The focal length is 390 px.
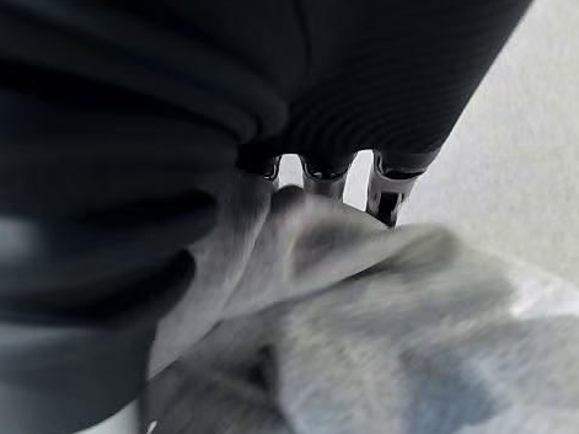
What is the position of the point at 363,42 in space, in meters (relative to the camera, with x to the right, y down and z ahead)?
(0.012, -0.029, 0.069)

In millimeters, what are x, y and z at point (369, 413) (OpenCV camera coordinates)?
(21, 52, 98)

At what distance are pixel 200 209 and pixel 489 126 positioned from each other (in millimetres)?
225

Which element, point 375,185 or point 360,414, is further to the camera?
point 375,185

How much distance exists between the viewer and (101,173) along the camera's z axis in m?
0.05

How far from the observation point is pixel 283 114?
0.08 metres

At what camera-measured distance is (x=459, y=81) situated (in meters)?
0.08

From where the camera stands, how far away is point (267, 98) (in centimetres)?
7.0

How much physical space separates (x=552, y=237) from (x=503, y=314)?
7.34 inches

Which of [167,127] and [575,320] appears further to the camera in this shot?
[575,320]

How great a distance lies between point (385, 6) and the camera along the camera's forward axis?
0.06 metres

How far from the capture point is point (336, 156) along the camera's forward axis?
107 millimetres

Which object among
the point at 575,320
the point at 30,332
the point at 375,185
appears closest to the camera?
the point at 30,332

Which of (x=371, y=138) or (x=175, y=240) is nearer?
(x=175, y=240)

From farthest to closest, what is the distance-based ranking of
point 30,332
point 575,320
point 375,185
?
point 375,185 → point 575,320 → point 30,332

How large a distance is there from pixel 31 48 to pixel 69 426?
0.191 ft

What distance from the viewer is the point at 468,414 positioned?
91mm

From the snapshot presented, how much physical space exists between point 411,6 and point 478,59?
0.92 inches

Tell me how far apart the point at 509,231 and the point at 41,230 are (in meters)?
0.27

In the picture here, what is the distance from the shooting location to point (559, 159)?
235 mm

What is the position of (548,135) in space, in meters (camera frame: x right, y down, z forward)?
(0.151, -0.047, 0.233)

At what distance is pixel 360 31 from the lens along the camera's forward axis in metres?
0.07

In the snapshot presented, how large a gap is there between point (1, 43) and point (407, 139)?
0.08 metres
